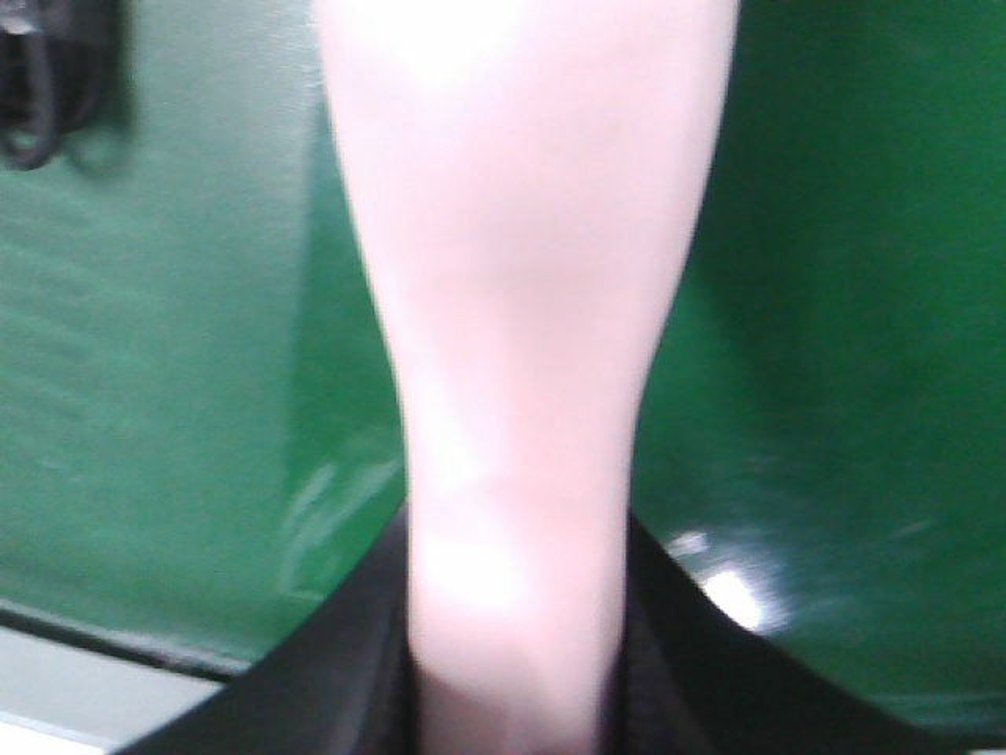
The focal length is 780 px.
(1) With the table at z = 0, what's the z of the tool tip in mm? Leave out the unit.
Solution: 89
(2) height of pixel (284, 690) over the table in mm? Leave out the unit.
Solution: 140
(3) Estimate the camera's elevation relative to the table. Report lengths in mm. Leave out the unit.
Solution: 195
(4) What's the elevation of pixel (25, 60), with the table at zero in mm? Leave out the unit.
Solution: 17
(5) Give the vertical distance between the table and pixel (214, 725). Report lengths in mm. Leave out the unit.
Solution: 146
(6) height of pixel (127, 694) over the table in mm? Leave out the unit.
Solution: 22
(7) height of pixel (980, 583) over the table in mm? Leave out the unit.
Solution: 0
